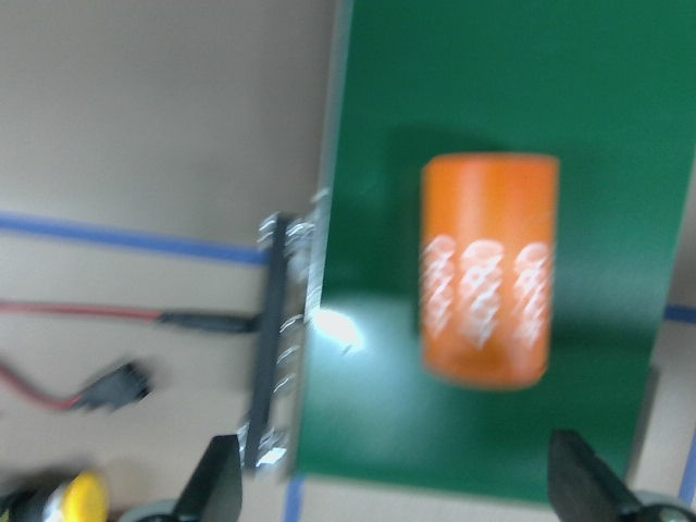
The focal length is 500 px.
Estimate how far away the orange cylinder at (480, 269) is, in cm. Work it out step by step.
Physical size ≈ 5.1 cm
Edges: (421, 267), (552, 273)
Size in pixels = √((552 - 421)² + (273 - 267)²) = 131 px
Distance from the camera = focal length × physical size / size in pixels = 500 × 5.1 / 131 = 19.5 cm
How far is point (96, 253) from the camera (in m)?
0.282
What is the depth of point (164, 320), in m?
0.285
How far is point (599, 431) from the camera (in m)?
0.221
